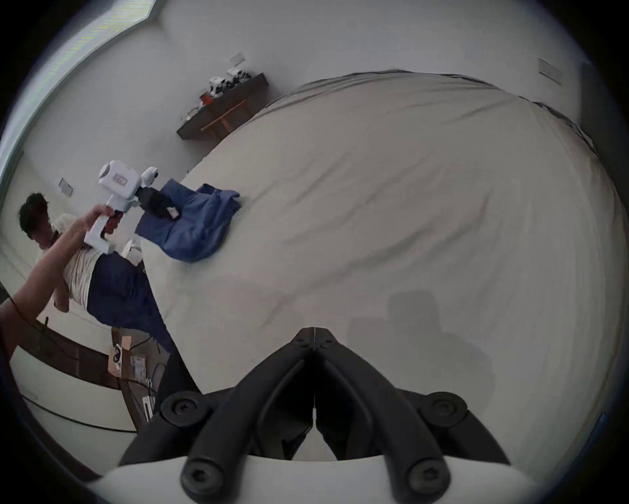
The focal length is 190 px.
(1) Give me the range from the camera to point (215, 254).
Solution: 331 millimeters
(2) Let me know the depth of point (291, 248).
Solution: 272 millimeters
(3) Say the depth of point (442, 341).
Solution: 146 millimeters
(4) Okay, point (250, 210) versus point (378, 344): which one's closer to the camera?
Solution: Point (378, 344)
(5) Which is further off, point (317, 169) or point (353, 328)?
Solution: Point (317, 169)
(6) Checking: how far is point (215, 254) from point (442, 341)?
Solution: 376 millimeters
